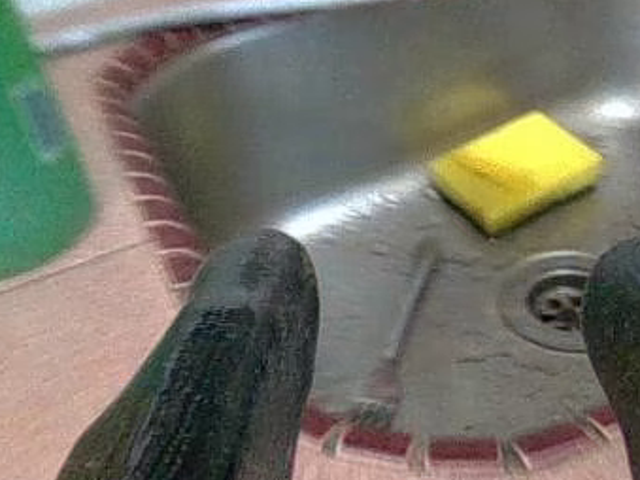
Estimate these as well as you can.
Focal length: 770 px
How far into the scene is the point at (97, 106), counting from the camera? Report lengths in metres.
0.359

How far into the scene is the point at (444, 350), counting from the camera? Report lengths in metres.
0.424

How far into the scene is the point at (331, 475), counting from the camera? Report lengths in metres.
0.177

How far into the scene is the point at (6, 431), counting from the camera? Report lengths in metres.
0.208

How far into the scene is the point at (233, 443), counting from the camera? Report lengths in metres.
0.065

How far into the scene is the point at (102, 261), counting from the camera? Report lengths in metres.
0.262

